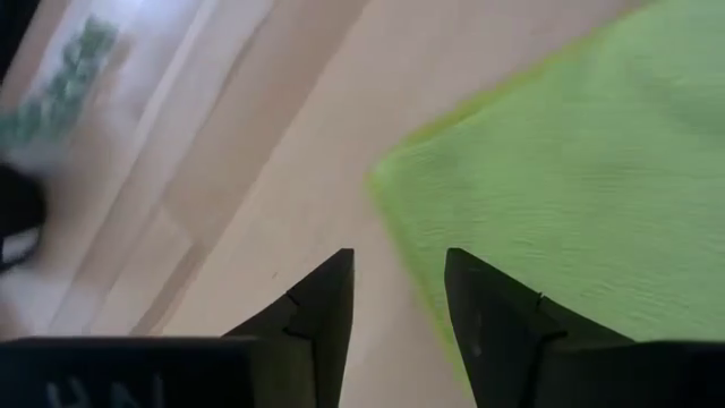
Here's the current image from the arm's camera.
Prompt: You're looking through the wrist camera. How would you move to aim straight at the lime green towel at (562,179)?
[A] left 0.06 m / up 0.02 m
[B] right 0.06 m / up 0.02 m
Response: [B]

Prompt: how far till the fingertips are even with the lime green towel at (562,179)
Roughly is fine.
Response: 0.03 m

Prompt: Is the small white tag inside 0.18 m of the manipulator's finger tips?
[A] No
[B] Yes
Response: [A]

